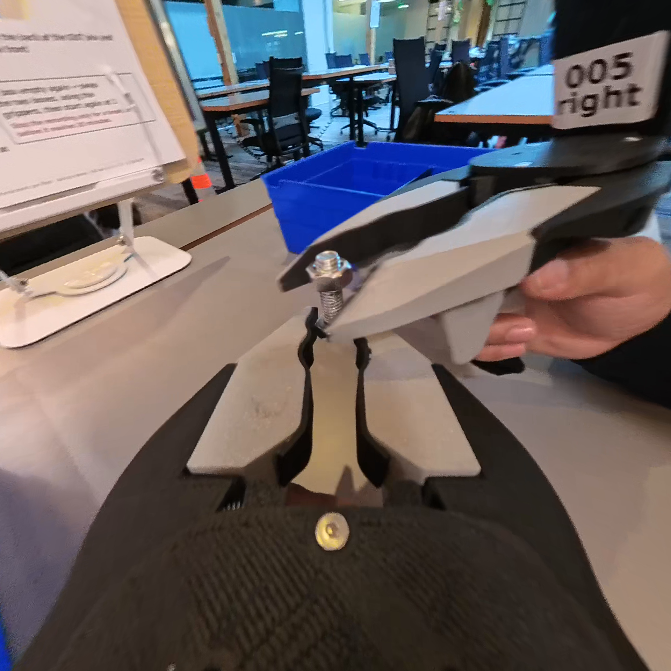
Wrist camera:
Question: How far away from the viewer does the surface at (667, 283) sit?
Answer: 12.7 centimetres

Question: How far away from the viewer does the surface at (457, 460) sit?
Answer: 6.6 centimetres

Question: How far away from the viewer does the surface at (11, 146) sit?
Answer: 23.8 centimetres

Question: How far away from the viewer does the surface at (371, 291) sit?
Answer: 8.3 centimetres

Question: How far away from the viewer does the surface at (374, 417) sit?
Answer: 7.6 centimetres

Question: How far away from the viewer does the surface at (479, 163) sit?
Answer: 13.8 centimetres

